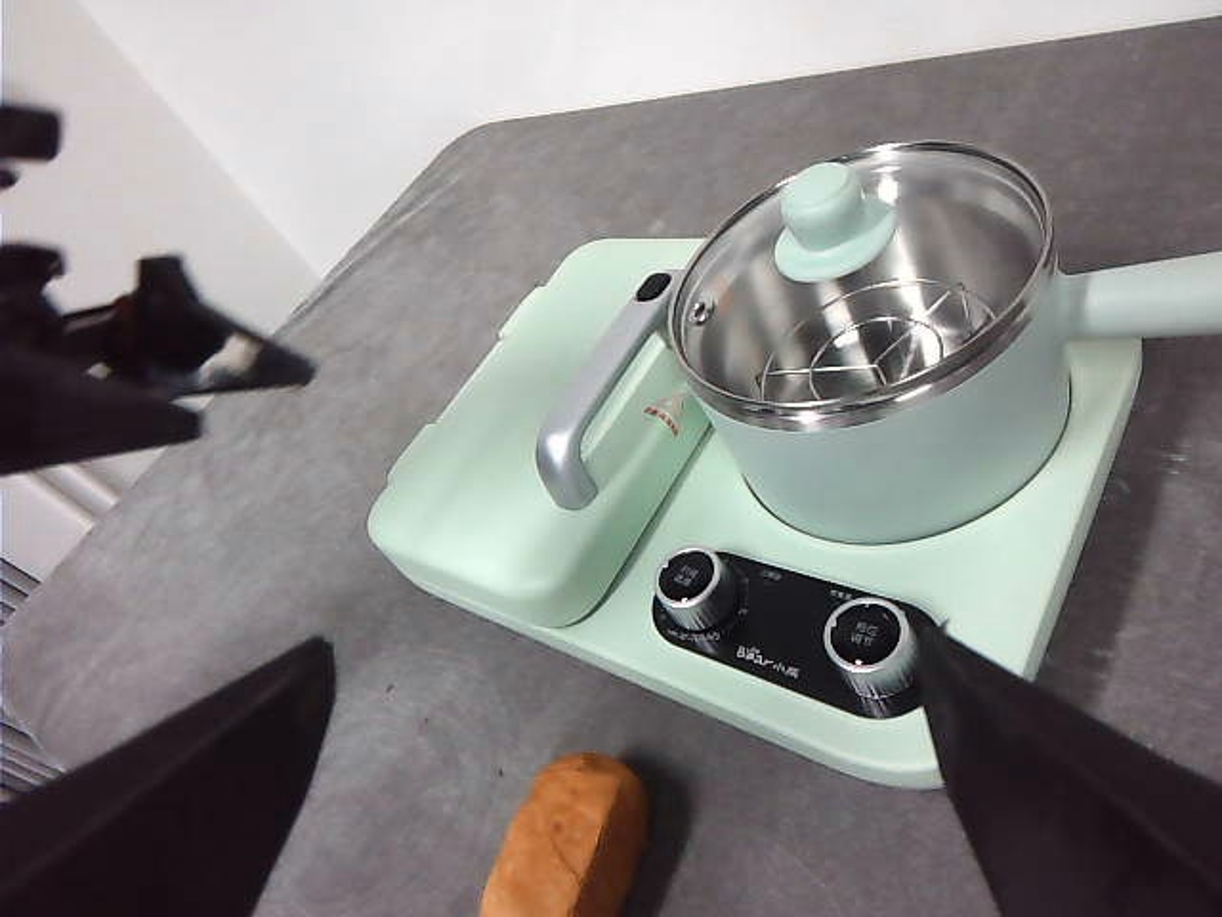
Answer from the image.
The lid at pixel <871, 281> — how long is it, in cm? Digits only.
15.4
